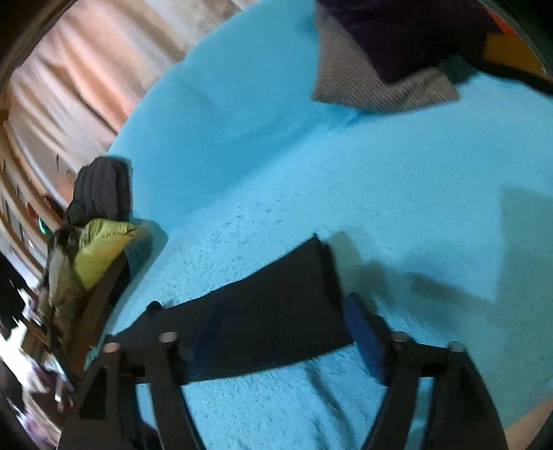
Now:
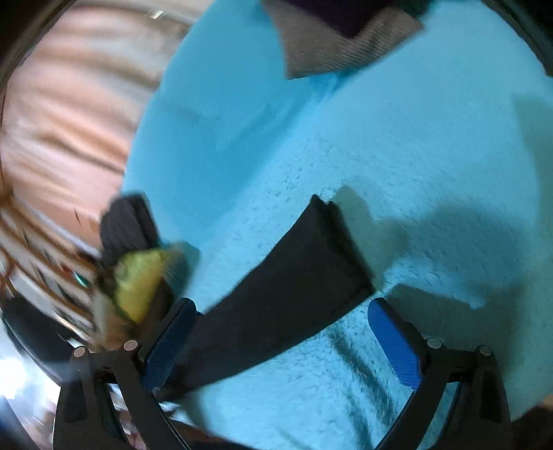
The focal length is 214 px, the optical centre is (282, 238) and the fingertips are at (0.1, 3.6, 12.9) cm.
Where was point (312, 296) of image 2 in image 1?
[294, 328]
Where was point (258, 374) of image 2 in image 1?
[221, 387]
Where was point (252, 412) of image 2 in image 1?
[211, 421]
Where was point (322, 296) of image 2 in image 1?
[304, 331]
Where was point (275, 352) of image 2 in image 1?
[245, 370]
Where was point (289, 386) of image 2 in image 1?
[256, 405]
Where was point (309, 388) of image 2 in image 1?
[276, 410]
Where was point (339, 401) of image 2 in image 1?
[306, 426]
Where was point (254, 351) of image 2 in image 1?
[222, 364]
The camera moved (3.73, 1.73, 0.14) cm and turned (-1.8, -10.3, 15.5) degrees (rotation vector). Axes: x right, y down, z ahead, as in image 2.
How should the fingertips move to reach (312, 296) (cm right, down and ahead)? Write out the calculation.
Same point in image 1: (294, 328)
Lens distortion: small
With the camera's turn undone = (294, 328) rotated by (1.8, 10.3, -15.5) degrees = (356, 312)
Disparity in x = 356 − 312 = 44 px
Pixels from centre = 356 − 282 = 74 px
Depth = (focal length × move right − pixels from centre × move ahead) / disparity = (214 × 3.73 − 74 × 0.14) / 44 = (798.22 − 10.36) / 44 = 787.86 / 44 = 17.9 cm
Right of the camera ≈ 2.6 cm
Down from the camera ≈ 5.0 cm
From the fingertips = (right, down, depth) − fingertips = (2.6, 5.0, 17.9) − (0.1, 3.6, 12.9) = (2.5, 1.4, 5.0) cm
Between the fingers? no
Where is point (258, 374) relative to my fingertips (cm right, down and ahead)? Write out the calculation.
Same point in image 1: (221, 387)
Lens distortion: large, but it mostly cancels out here
With the camera's turn undone = (221, 387) rotated by (1.8, 10.3, -15.5) degrees = (300, 380)
Disparity in x = 300 − 258 = 42 px
Pixels from centre = 300 − 282 = 18 px
Depth = (focal length × move right − pixels from centre × move ahead) / disparity = (214 × 3.73 − 18 × 0.14) / 42 = (798.22 − 2.52) / 42 = 795.7 / 42 = 18.9 cm
Right of the camera ≈ -2.5 cm
Down from the camera ≈ 14.1 cm
From the fingertips = (right, down, depth) − fingertips = (-2.5, 14.1, 18.9) − (0.1, 3.6, 12.9) = (-2.6, 10.5, 6.0) cm
Between the fingers? no
